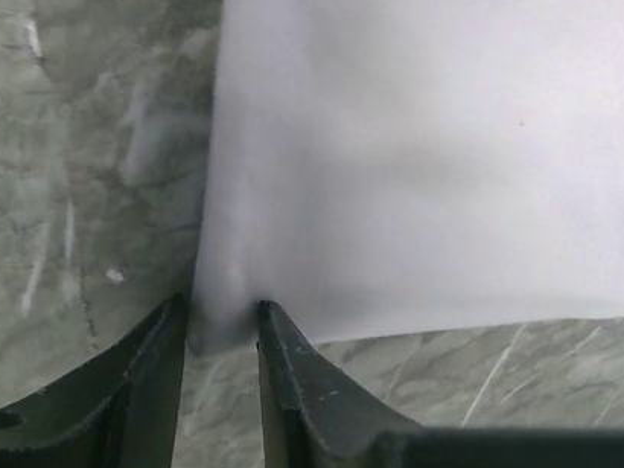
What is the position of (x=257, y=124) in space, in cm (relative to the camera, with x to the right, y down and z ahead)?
(-1.2, -2.4, 13.2)

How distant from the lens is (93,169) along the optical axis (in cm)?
12.3

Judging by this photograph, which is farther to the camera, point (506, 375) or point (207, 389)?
point (506, 375)

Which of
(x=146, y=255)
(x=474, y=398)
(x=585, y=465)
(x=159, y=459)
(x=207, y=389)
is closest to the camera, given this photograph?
(x=585, y=465)

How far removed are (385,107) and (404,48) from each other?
0.013 meters

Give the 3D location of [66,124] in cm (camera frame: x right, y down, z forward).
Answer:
(-5.0, -2.2, 11.7)

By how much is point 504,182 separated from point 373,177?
0.128 ft

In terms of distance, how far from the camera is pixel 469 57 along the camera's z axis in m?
0.142

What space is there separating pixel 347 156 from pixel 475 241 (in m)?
0.050

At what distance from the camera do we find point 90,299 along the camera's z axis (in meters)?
0.137

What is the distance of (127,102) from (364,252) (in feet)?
0.235

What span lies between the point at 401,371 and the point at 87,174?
0.119 m

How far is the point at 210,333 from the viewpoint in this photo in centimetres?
15.3

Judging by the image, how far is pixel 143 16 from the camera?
4.48 inches

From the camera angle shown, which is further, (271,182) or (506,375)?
(506,375)

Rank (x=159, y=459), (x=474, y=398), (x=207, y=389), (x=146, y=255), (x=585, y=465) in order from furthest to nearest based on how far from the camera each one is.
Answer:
(x=474, y=398) → (x=207, y=389) → (x=146, y=255) → (x=159, y=459) → (x=585, y=465)

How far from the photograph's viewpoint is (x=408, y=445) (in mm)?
33

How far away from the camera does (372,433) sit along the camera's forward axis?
7.3cm

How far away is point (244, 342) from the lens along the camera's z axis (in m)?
0.159

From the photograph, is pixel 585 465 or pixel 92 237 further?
pixel 92 237

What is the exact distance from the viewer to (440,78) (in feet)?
0.464

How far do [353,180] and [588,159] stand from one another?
69 mm

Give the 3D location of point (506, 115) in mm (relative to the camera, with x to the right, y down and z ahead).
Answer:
(47, -29, 154)
